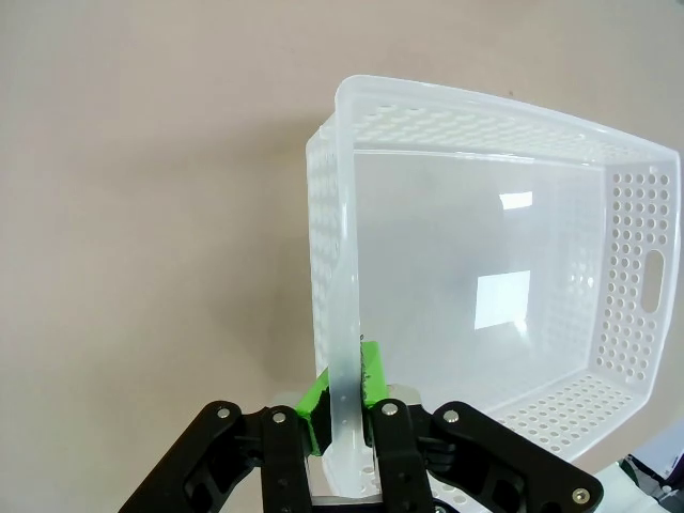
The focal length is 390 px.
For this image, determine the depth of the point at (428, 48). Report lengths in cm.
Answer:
22.9 centimeters
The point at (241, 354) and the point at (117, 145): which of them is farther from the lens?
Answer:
the point at (241, 354)
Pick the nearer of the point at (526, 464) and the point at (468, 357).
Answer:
the point at (526, 464)
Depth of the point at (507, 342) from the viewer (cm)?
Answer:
27.7 centimeters
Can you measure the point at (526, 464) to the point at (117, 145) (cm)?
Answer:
25.6 centimeters
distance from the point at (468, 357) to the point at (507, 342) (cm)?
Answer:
3.6 centimeters
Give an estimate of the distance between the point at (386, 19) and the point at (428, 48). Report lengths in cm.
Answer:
3.4 centimeters
